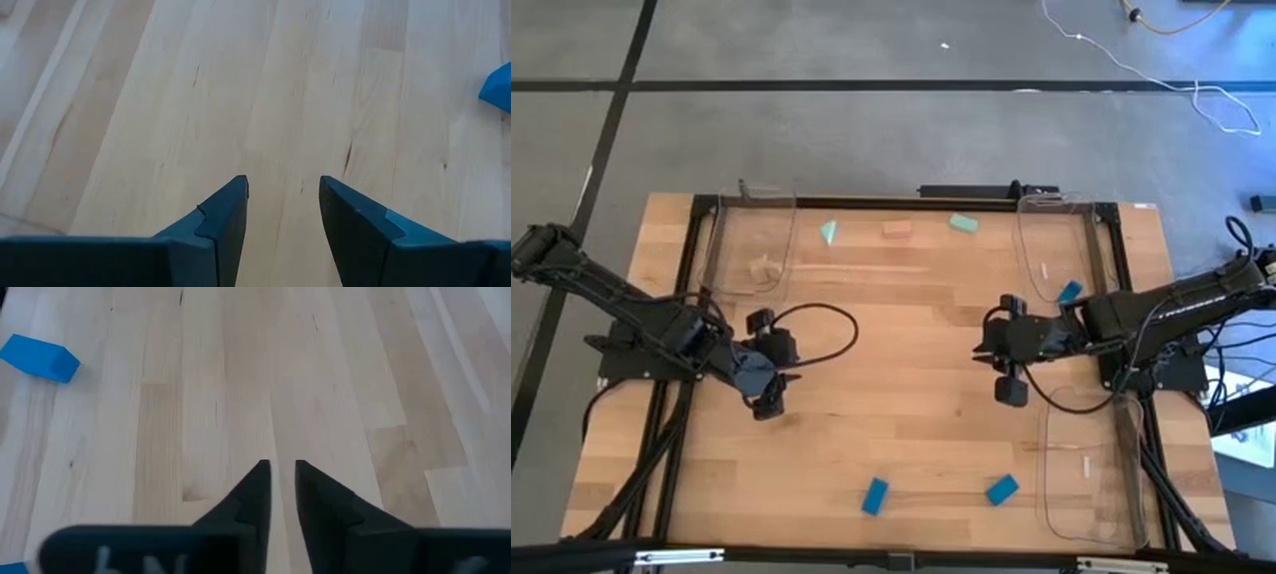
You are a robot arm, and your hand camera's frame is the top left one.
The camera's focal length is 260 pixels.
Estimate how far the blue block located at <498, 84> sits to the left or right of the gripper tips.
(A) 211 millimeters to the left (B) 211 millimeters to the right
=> B
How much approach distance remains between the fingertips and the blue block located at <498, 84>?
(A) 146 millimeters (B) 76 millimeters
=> A
